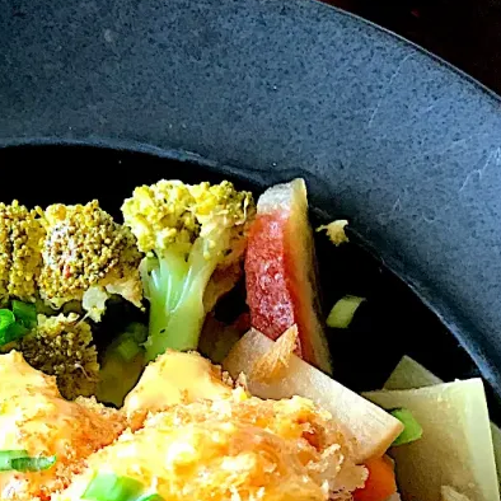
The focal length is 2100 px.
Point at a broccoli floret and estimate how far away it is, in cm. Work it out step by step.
Position in the image: (187, 253)
Endpoints: (171, 350), (199, 182)
Span in pixels = √((199 − 171)² + (350 − 182)²) = 170 px
True span ≈ 3.3 cm
Depth = focal length × true span ÷ span in pixels = 2100 × 3.3 ÷ 170 = 40.8 cm
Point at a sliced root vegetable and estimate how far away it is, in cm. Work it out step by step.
Position in the image: (286, 271)
Endpoints: (275, 187), (305, 361)
Span in pixels = √((305 − 275)² + (361 − 187)²) = 177 px
True span ≈ 3.4 cm
Depth = focal length × true span ÷ span in pixels = 2100 × 3.4 ÷ 177 = 40.3 cm
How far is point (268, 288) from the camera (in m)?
0.405
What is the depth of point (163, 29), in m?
0.409
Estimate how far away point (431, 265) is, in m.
0.398
